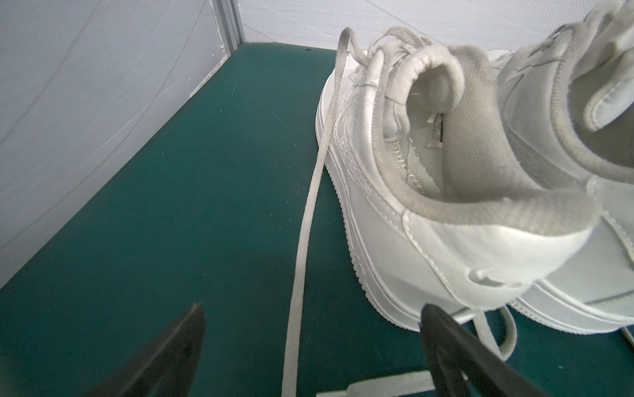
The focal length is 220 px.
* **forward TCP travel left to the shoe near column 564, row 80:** 2.6 inches
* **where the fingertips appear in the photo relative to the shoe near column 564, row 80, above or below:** below
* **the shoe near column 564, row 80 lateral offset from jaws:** right 5.2 inches
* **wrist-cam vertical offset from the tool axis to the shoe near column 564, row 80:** up 3.3 inches
